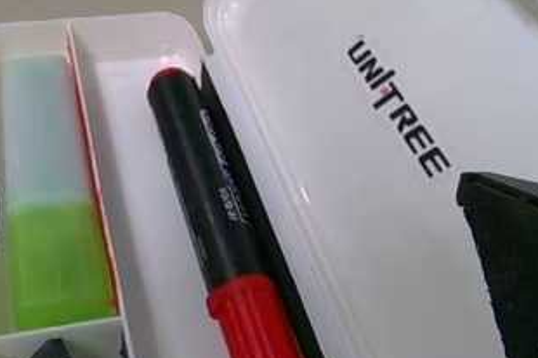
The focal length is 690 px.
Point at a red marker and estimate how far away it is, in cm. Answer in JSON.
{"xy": [245, 303], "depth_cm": 18.0}
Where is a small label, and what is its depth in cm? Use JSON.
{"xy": [368, 68], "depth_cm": 19.3}
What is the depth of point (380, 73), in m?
0.189
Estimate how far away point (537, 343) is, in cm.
8.2
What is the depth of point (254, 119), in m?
0.226
